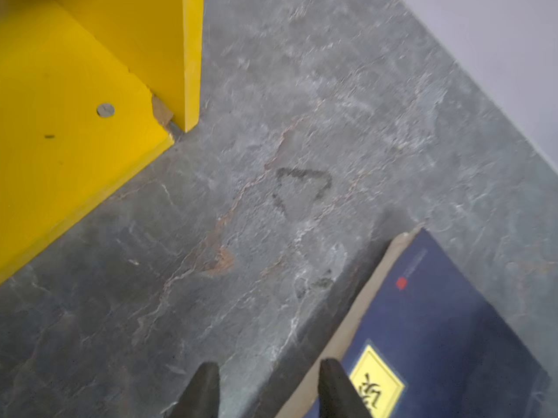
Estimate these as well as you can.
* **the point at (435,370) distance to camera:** 17 centimeters
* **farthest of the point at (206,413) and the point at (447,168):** The point at (447,168)
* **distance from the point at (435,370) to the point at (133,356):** 17 centimeters
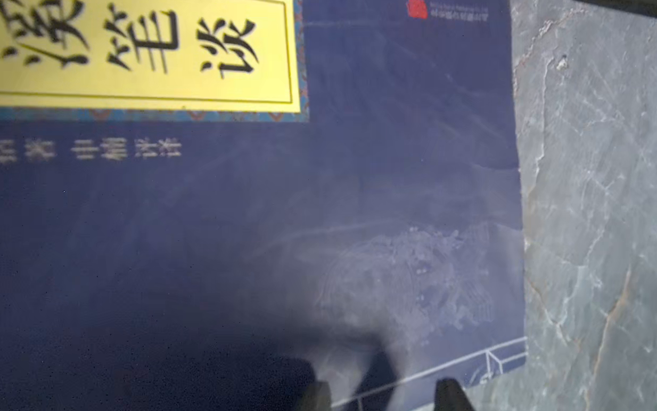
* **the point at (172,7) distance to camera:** 10 centimeters
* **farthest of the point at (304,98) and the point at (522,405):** The point at (522,405)
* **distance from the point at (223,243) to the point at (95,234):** 3 centimeters
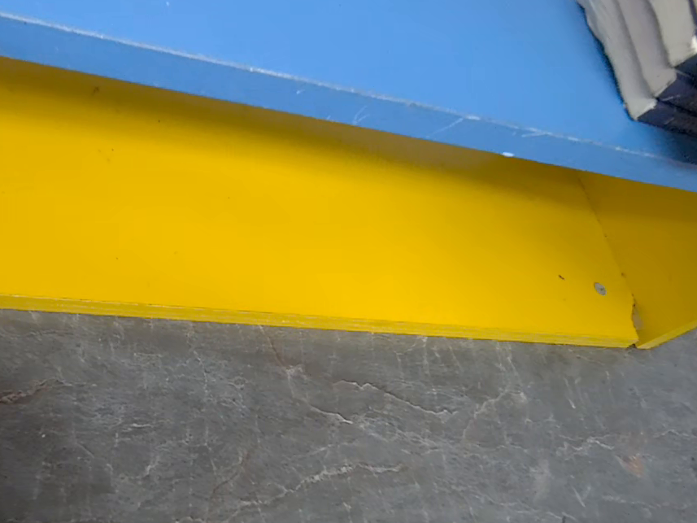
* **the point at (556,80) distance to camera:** 25 centimeters
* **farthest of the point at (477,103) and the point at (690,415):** The point at (690,415)
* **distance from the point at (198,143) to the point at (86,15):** 18 centimeters
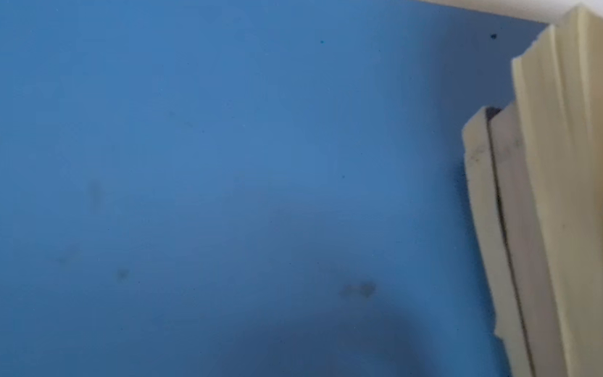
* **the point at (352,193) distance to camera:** 14 centimeters
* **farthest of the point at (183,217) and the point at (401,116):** The point at (401,116)
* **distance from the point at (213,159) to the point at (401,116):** 6 centimeters
